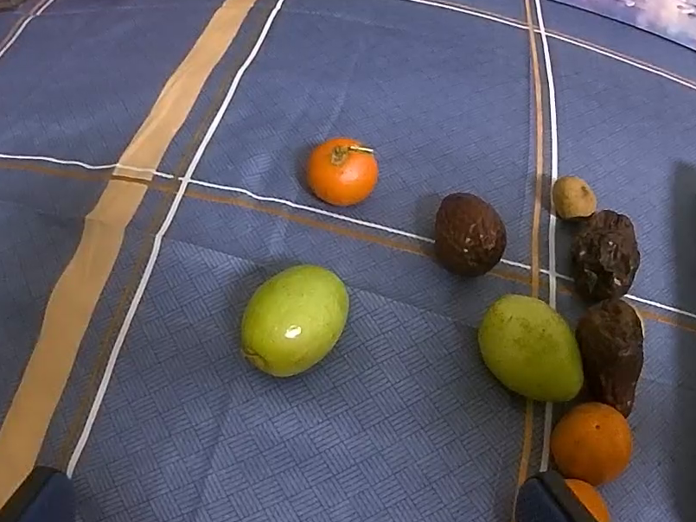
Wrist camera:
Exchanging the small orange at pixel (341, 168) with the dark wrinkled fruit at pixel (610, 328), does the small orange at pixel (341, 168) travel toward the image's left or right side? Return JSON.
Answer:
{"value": "right"}
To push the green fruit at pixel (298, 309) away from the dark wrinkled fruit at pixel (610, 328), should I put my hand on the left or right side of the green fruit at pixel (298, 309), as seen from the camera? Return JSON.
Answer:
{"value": "right"}
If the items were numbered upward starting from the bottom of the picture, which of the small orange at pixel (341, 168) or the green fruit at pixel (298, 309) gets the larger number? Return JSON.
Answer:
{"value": "the small orange"}
